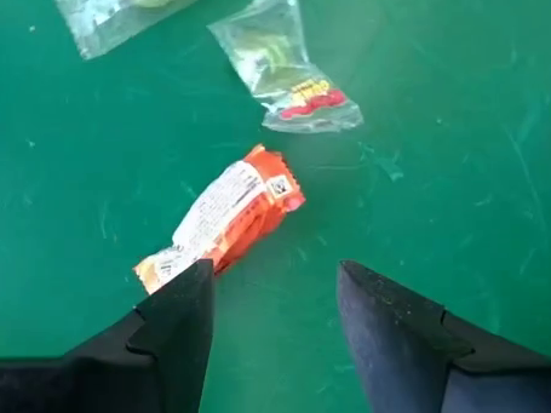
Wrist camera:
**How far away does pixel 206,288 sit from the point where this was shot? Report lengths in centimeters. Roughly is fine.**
9 centimeters

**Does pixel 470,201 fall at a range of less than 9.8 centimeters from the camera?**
no

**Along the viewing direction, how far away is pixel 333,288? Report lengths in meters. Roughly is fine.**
0.20 meters

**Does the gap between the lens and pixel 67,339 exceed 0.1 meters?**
yes

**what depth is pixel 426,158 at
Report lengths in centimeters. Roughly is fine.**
19 centimeters

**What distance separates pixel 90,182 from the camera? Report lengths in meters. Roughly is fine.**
0.17 meters

